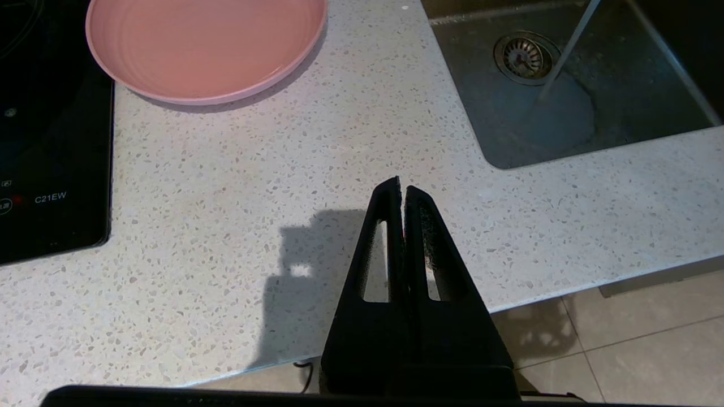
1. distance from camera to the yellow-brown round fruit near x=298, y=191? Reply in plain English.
I can't see the yellow-brown round fruit here.
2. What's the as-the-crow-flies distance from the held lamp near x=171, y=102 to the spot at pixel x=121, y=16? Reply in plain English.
I'd need a view that shows the held lamp, and this one doesn't.
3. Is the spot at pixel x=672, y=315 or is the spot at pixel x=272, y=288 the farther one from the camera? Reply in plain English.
Between the spot at pixel x=672, y=315 and the spot at pixel x=272, y=288, the greater distance from the camera belongs to the spot at pixel x=672, y=315.
